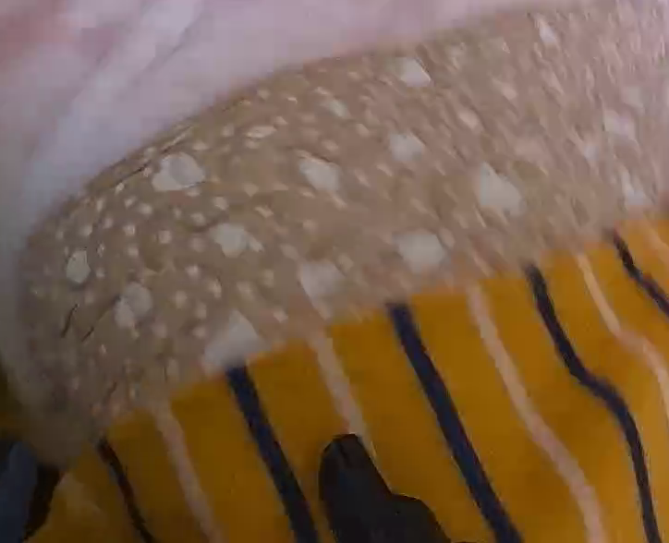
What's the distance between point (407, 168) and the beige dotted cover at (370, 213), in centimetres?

2.9 centimetres

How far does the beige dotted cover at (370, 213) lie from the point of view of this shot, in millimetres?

200 millimetres

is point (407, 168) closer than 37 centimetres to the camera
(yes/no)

yes

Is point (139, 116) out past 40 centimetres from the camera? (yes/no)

no

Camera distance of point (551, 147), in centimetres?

24.2 centimetres

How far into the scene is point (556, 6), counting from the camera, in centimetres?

32.8 centimetres

